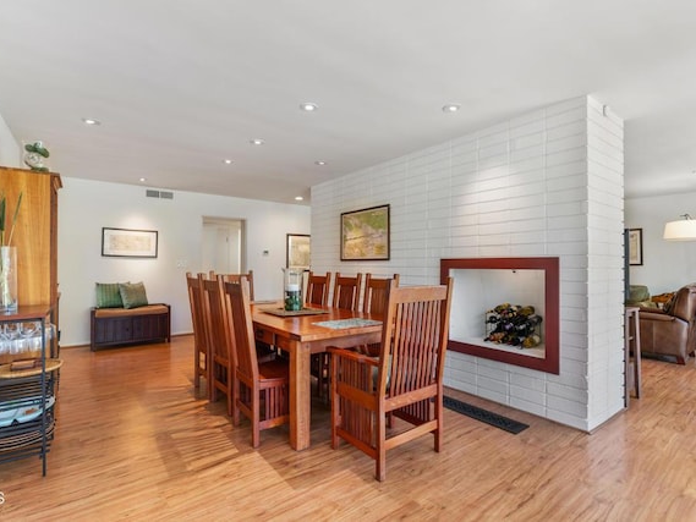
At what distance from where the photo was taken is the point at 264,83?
8.39 feet

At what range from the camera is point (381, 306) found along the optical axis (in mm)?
3330

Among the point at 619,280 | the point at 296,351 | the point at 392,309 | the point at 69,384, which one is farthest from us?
the point at 69,384

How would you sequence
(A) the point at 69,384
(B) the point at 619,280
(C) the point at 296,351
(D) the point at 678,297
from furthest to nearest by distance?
1. (D) the point at 678,297
2. (A) the point at 69,384
3. (B) the point at 619,280
4. (C) the point at 296,351

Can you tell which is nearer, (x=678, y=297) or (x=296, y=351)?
(x=296, y=351)

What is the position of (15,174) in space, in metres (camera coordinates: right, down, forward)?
(-2.24, -0.58, 2.55)

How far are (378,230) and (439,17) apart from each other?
2.85 m

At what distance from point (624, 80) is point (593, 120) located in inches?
13.6

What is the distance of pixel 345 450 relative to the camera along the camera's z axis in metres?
2.41

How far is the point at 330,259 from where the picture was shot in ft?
17.9

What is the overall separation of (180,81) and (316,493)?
2610 mm

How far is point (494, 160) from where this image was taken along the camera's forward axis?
3345 mm

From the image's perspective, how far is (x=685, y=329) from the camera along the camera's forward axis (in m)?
4.55

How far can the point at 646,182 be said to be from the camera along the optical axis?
222 inches

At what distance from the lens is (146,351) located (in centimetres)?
512

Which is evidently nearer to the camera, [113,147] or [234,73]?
[234,73]

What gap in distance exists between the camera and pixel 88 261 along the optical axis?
5.47 meters

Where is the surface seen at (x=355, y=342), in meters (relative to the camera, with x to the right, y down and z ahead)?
(0.05, 0.56, 2.60)

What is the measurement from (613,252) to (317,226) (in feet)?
12.2

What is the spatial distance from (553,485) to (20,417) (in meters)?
2.99

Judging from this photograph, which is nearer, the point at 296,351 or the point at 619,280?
the point at 296,351

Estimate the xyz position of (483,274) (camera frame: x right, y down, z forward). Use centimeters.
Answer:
(137, 14, 390)

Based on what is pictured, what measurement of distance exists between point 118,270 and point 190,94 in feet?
13.2
